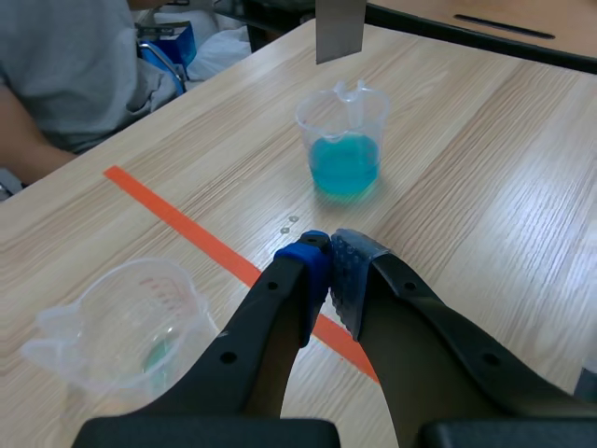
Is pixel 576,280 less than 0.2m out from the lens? Nope
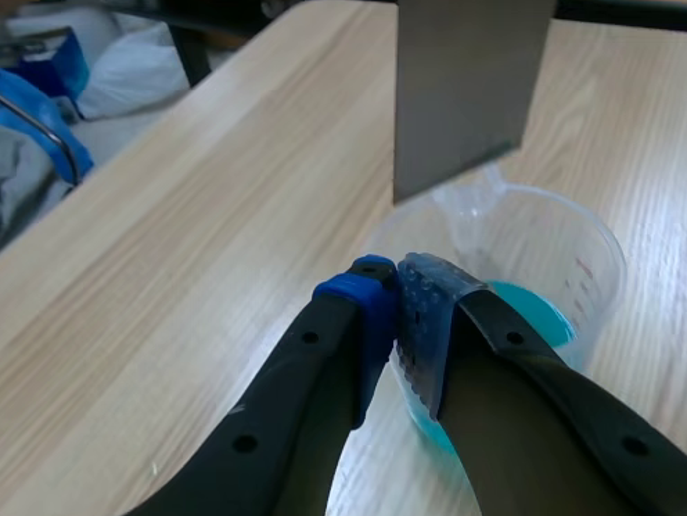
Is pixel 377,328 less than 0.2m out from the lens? Yep
